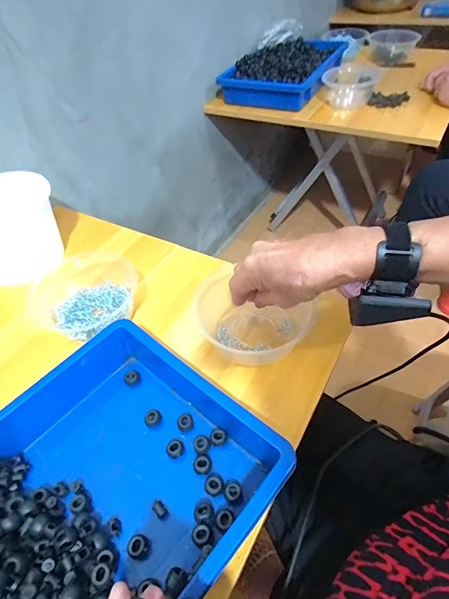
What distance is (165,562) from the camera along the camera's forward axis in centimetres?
30.8

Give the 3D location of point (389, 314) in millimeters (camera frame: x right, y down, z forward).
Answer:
(158, 15, 349)

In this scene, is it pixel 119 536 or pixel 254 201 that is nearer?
pixel 119 536

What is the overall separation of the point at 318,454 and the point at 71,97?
735 mm

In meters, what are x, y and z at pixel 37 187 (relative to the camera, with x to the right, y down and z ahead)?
(-0.285, -0.170, 0.554)

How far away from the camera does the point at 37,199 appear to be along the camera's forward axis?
0.558 metres

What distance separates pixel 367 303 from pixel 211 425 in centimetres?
20.2

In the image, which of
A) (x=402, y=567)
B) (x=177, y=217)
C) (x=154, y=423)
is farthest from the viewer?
(x=177, y=217)

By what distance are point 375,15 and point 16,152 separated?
170.8 centimetres

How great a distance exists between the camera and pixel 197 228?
117.9cm

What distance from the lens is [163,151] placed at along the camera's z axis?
96.6 centimetres

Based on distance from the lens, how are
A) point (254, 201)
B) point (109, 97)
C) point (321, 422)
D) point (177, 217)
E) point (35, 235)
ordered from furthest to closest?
point (254, 201), point (177, 217), point (109, 97), point (35, 235), point (321, 422)

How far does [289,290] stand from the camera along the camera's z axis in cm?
37.0

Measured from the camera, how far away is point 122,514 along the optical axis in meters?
0.338

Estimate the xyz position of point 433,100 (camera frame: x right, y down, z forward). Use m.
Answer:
(0.512, -0.489, 0.895)

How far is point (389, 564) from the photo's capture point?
0.933ft

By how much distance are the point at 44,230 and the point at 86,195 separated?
237 millimetres

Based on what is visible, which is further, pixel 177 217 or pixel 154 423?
pixel 177 217

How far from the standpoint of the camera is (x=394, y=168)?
1.419 meters

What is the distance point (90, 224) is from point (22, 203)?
0.135 meters

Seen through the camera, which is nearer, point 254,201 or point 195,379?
point 195,379

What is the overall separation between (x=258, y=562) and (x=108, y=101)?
0.964 meters

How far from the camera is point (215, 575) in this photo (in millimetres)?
259
